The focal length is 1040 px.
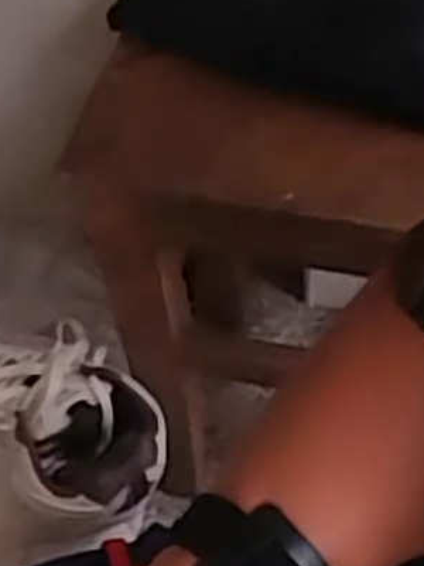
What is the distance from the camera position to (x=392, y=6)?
623 millimetres

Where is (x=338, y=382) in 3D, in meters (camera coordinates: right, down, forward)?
(0.044, 0.035, 0.361)

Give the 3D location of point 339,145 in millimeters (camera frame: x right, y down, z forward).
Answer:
(75, -80, 610)

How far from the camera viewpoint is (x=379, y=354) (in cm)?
35.6

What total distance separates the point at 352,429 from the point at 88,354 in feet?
1.484

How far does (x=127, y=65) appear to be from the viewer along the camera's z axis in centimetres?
67.4

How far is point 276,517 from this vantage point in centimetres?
34.7

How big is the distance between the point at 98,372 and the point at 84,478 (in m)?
0.081

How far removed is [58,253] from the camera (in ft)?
3.561

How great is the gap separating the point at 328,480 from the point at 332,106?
12.17 inches

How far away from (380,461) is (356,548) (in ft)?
0.107

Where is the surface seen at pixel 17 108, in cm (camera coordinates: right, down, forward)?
(-19.3, -17.5, 108.4)

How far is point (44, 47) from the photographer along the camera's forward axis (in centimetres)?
101.2

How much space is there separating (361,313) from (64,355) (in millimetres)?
443

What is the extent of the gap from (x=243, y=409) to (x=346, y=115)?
17.04 inches

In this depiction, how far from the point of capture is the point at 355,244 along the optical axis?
60.7 cm

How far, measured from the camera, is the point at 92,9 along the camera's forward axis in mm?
949

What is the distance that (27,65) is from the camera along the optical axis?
3.405 feet
